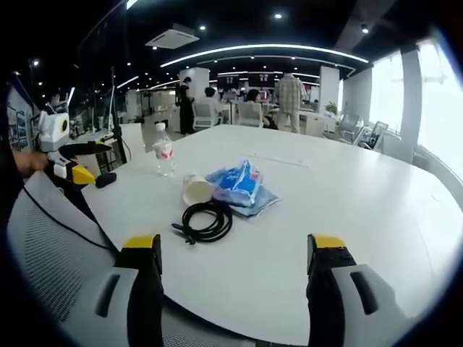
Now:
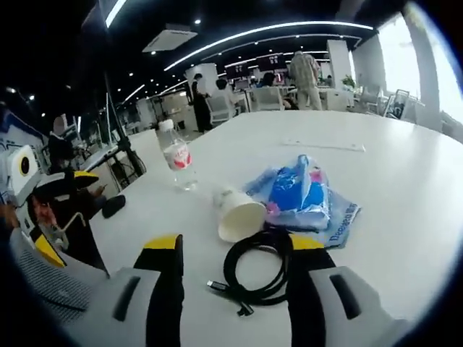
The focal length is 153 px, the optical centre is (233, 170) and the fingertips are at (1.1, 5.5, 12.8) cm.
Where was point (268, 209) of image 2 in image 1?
[215, 189]
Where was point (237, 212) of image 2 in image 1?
[195, 186]
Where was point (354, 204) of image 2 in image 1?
[277, 197]
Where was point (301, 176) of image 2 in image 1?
[240, 173]
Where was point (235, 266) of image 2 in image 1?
[189, 218]
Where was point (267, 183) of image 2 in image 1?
[220, 177]
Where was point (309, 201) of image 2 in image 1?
[240, 186]
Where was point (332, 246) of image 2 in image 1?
[250, 215]
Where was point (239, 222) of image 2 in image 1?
[196, 193]
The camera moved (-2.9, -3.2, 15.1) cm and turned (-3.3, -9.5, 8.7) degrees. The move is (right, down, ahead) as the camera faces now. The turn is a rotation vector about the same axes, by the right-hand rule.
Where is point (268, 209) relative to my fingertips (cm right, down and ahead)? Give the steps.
In image 1: (215, 189)
Lens distortion: small
With the camera's turn undone = (215, 189) rotated by (3.3, 9.5, -8.7) degrees = (243, 181)
Shift in y = 181 - 209 = -28 px
Pixels from centre = 181 - 170 = 11 px
Depth = (focal length · move down - pixels from centre · move ahead) / shift = (153 · (-3.2) - 11 · 15.1) / (-28) = (-489.6 - 166.1) / (-28) = -655.7 / (-28) = 23.4 cm
Right of the camera ≈ 5.4 cm
Down from the camera ≈ 6.2 cm
Offset = (right, down, depth) - fingertips = (5.4, 6.2, 23.4) - (1.1, 5.5, 12.8) = (4.3, 0.7, 10.6) cm
Would the fingertips close on that exact spot? no
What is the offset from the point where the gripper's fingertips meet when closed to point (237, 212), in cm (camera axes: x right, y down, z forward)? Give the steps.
In image 1: (195, 186)
Lens distortion: small
With the camera's turn undone = (195, 186) rotated by (3.3, 9.5, -8.7) degrees = (223, 180)
Shift in y = 180 - 212 = -32 px
Pixels from centre = 180 - 170 = 10 px
Depth = (focal length · move down - pixels from centre · move ahead) / shift = (153 · (-3.2) - 10 · 15.1) / (-32) = (-489.6 - 151) / (-32) = -640.6 / (-32) = 20.0 cm
Right of the camera ≈ 0.4 cm
Down from the camera ≈ 5.7 cm
Offset = (right, down, depth) - fingertips = (0.4, 5.7, 20.0) - (1.1, 5.5, 12.8) = (-0.7, 0.2, 7.2) cm
Would the fingertips close on that exact spot? no
